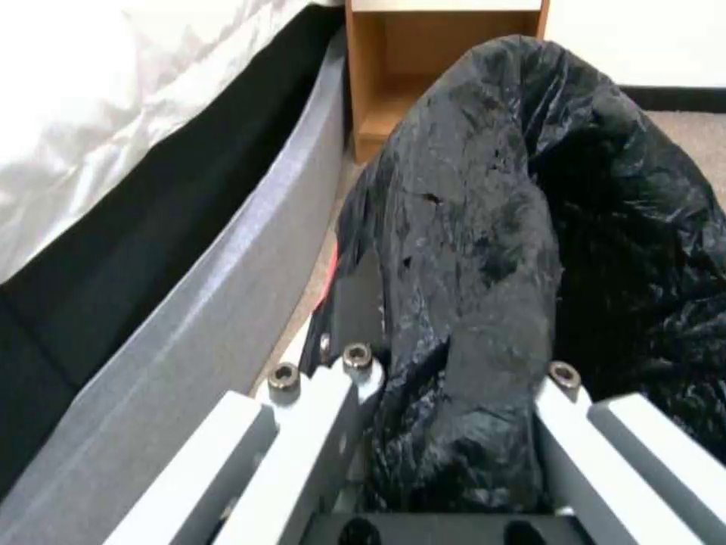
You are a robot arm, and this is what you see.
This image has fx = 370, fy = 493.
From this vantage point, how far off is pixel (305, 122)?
27.7 in.
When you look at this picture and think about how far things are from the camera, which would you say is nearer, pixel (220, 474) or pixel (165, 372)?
Pixel (220, 474).
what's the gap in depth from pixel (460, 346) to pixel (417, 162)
1.1 in.
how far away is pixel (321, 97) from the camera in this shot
30.1 in.
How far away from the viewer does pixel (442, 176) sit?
4.5 in.
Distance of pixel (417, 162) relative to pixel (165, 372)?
15.7 in.
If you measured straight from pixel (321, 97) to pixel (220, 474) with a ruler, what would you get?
29.8 in.
